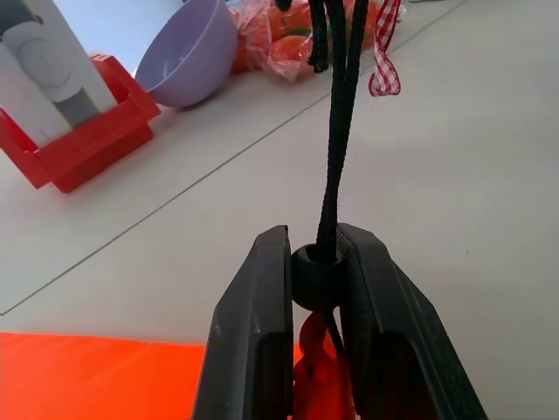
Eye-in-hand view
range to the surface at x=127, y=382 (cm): 14.3
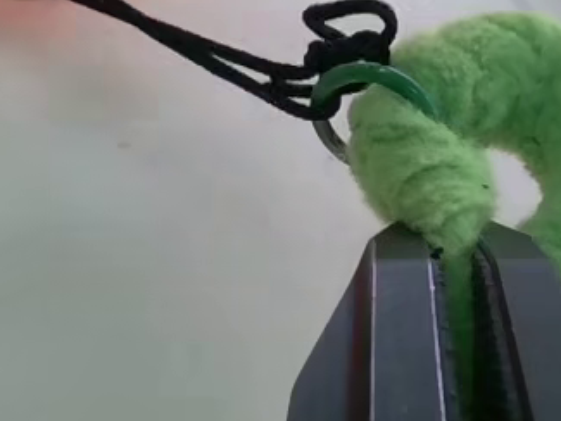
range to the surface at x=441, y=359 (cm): 6.4
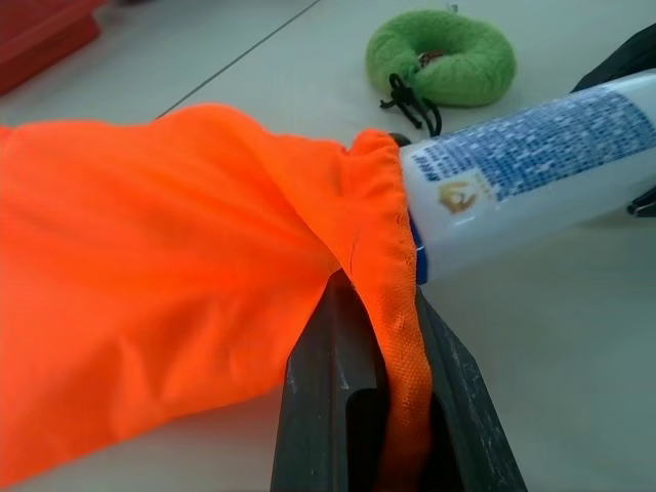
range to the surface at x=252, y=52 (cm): 26.6
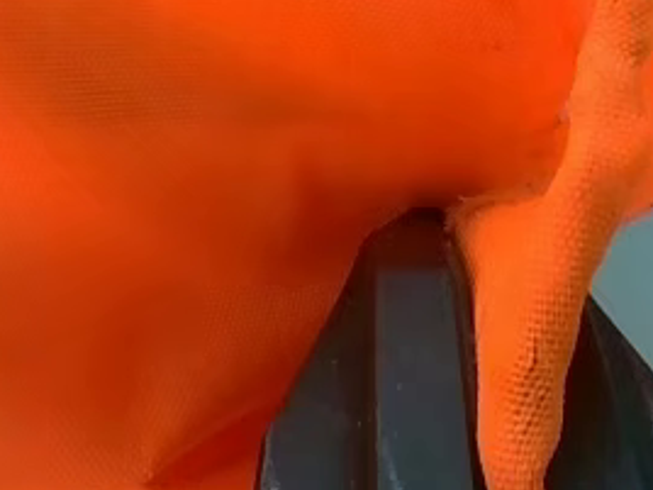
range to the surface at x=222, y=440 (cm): 9.2
